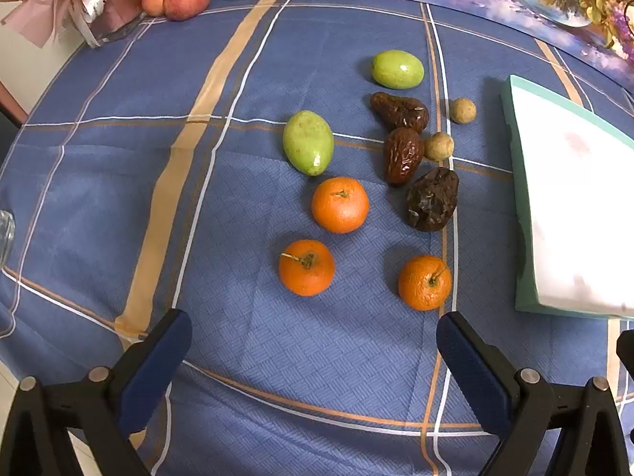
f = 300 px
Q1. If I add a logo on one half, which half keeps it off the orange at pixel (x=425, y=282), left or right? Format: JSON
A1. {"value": "left"}

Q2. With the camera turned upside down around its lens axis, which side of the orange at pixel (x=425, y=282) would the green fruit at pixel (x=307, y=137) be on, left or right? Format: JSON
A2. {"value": "right"}

